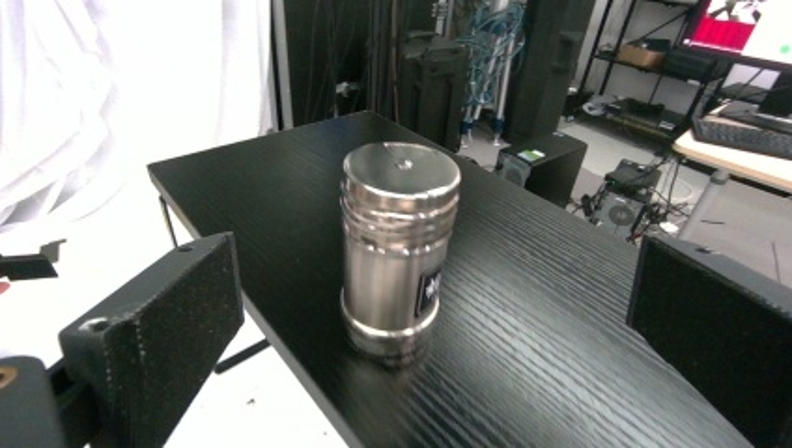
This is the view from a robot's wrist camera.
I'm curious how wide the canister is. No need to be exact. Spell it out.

Four centimetres.

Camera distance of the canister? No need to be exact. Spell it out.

Thirteen centimetres.

